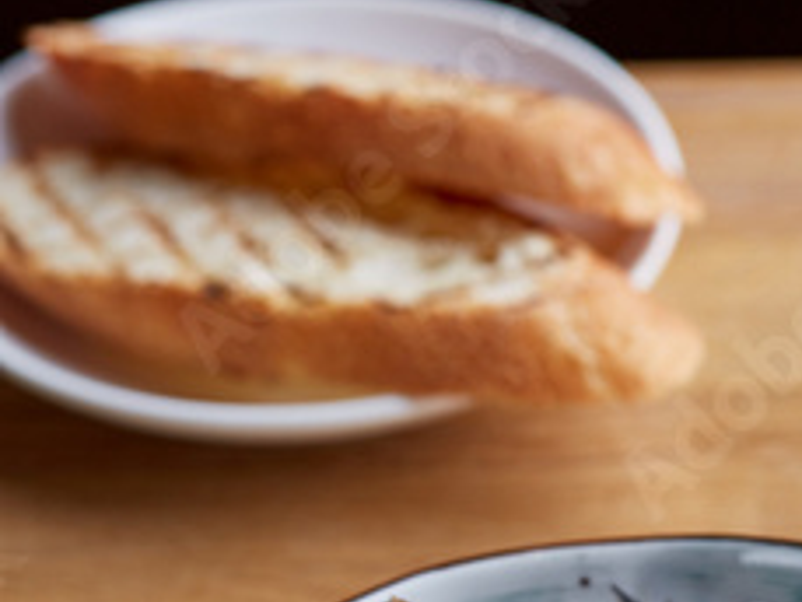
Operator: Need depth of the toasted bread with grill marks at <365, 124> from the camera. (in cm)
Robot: Approximately 75.6 cm.
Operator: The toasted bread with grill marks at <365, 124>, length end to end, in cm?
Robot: Approximately 15.4 cm.
